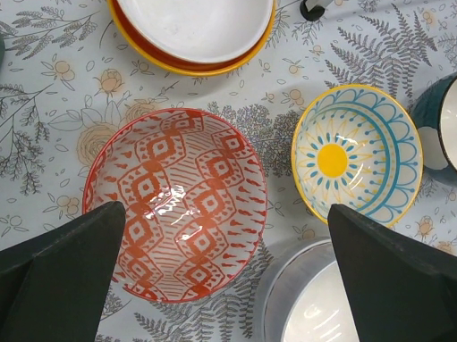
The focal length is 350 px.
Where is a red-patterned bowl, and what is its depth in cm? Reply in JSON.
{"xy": [185, 173], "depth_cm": 25.6}
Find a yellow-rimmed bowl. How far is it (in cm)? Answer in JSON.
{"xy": [143, 46], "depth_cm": 24.4}
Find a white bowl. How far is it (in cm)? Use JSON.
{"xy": [198, 4], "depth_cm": 28.6}
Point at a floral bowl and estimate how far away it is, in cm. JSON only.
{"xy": [356, 145], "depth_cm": 32.8}
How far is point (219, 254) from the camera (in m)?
0.243
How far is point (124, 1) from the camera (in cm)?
22.6
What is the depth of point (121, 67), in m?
0.290
